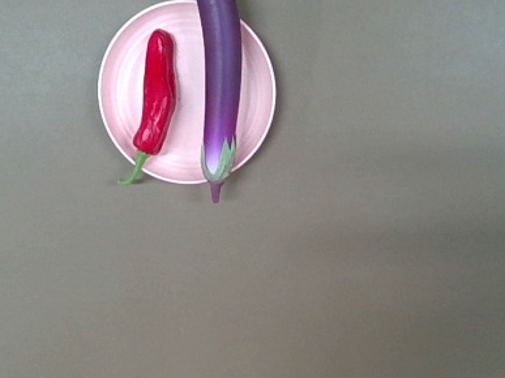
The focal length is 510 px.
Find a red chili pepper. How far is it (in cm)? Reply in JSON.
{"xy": [159, 73], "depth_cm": 54.3}
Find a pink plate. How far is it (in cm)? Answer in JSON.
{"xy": [176, 164], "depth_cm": 59.8}
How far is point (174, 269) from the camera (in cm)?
64.3
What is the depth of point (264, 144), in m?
0.598
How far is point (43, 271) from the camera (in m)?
0.651
